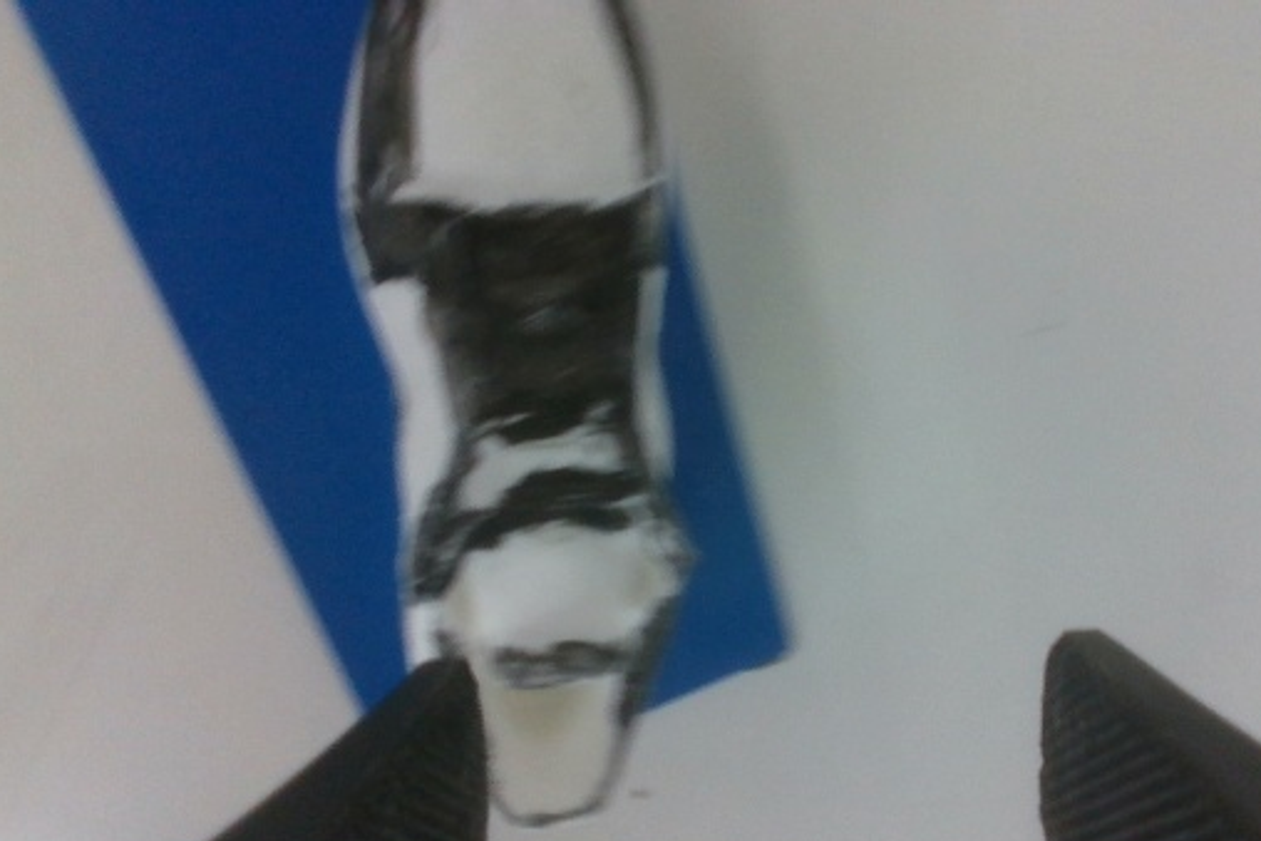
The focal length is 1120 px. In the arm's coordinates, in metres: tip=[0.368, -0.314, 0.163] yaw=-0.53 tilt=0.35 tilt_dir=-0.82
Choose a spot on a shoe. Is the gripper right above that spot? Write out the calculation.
Shoe: at (502, 135)
Where the gripper would land: (596, 420)
Gap right in the image ≈ -0.009 m
Gap up in the image ≈ 0.048 m
Image right, in the arm's axes = (cos(yaw), sin(yaw)) = (cos(-0.53), sin(-0.53)) = (0.863, -0.506)
Image up, in the arm's axes = (-sin(yaw), cos(yaw)) = (0.506, 0.863)
Move = gap right · image right + gap up · image up = -0.009 · (0.863, -0.506) + 0.048 · (0.506, 0.863) = (0.017, 0.046) m
Target = tip + move = (0.368, -0.314) + (0.017, 0.046) = (0.385, -0.268) m
Length of the move = √(0.017² + 0.046²) = 0.049 m
Lined up (within 0.02 m)? 0.049 ≥ 0.02, so no
